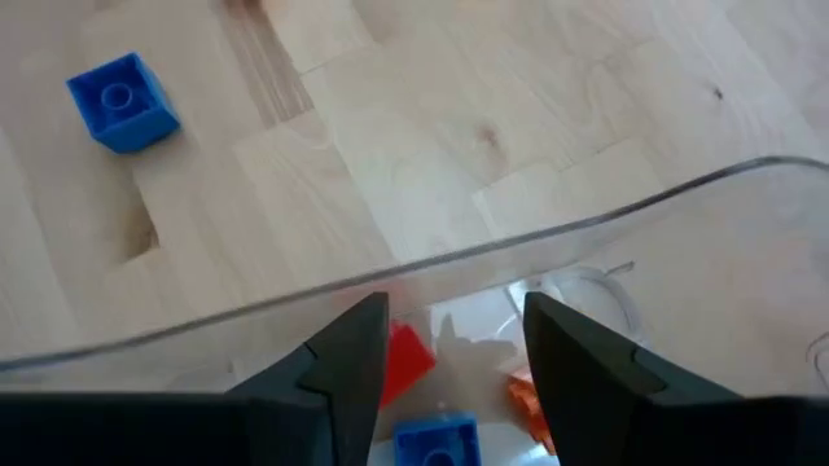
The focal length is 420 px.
distance from fingertips to the red block seen at [409, 361] ... 7.5 centimeters
the blue block seen at [122, 102] forward distance from tips along the gripper's pointing direction ... 10.5 centimeters
finger alignment to the blue block seen at [122, 102] ... 14.7 centimeters to the left, 4.5 centimeters up
